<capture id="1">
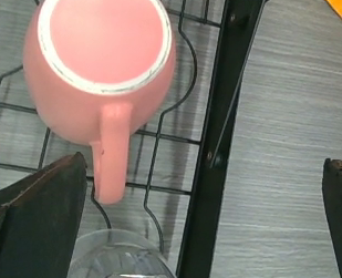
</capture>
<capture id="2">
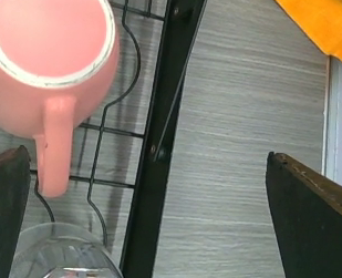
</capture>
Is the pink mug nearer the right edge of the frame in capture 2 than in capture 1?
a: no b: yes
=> a
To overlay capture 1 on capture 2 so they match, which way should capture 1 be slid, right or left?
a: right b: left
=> b
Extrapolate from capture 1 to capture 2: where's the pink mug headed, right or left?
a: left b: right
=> a
